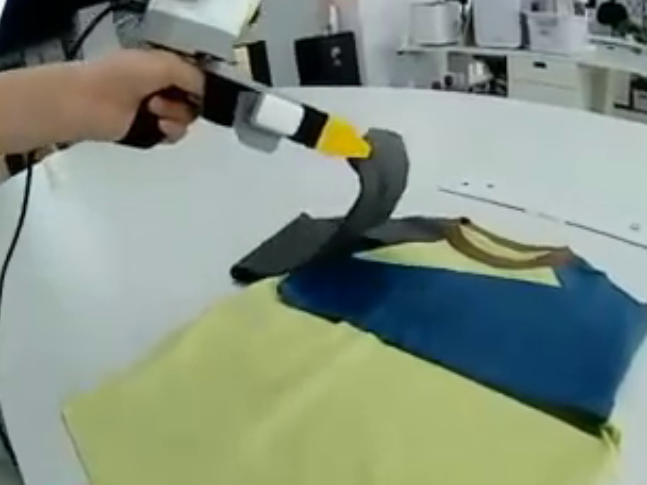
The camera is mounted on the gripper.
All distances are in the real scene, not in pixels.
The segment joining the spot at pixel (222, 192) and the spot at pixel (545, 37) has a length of 203 cm.
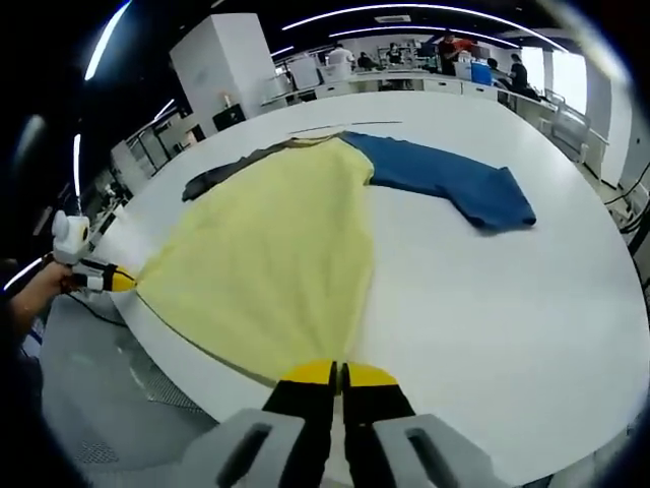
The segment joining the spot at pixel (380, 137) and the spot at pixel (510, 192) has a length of 25 cm.
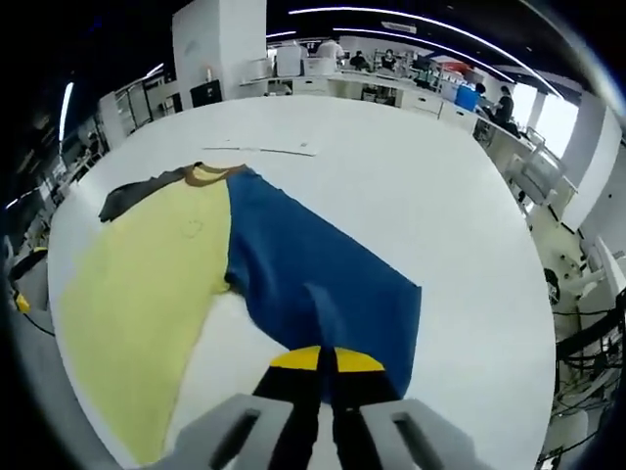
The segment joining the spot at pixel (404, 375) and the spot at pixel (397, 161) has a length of 36 cm.
